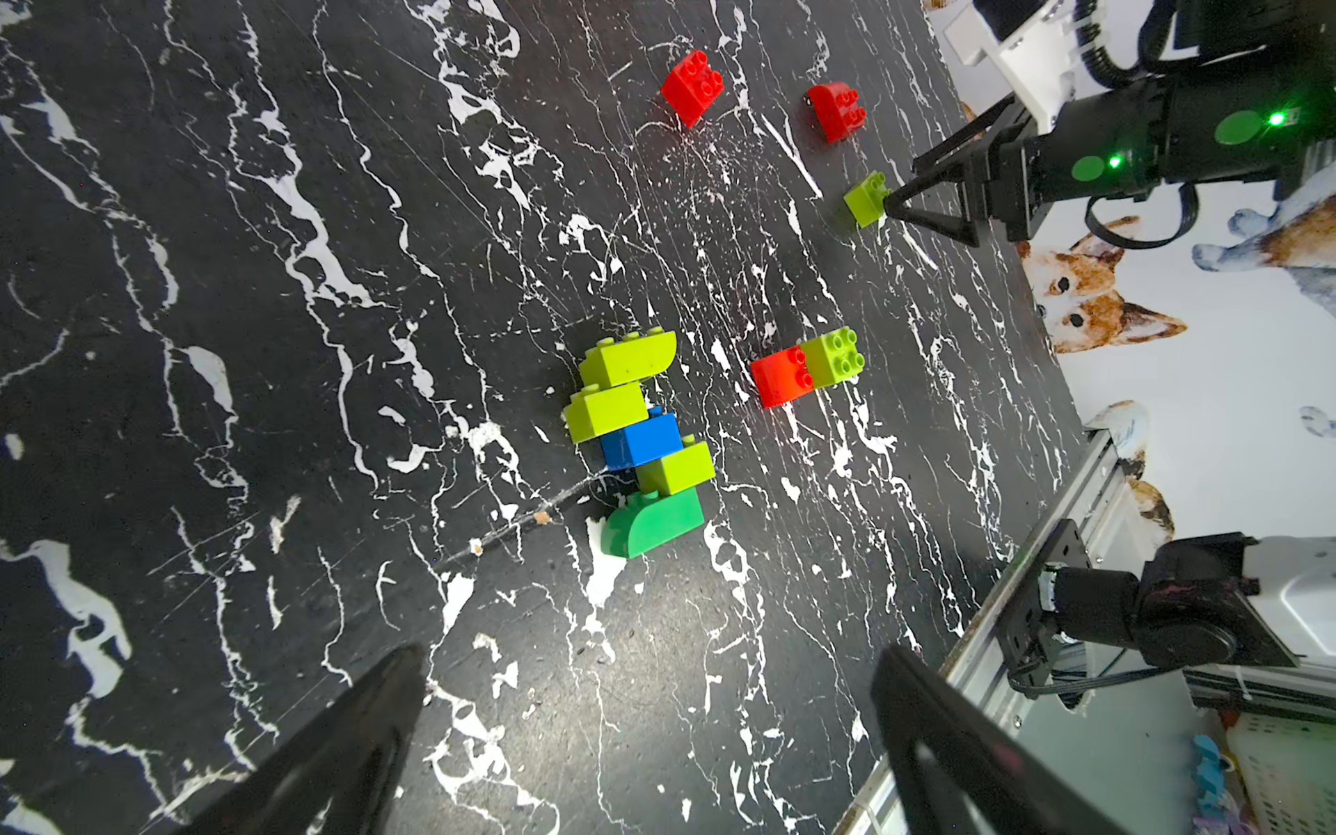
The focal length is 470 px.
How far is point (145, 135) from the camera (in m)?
0.182
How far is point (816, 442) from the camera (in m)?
0.338
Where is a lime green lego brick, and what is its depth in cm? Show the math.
Pixel: (637, 358)
Opposite edges: (579, 369), (676, 346)
Apparent span = sqrt((676 - 579)^2 + (369 - 346)^2) = 100 px
True span ≈ 5.3 cm
Depth = focal length * true span / apparent span = 470 * 5.3 / 100 = 24.9 cm
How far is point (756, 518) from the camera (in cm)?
30.0
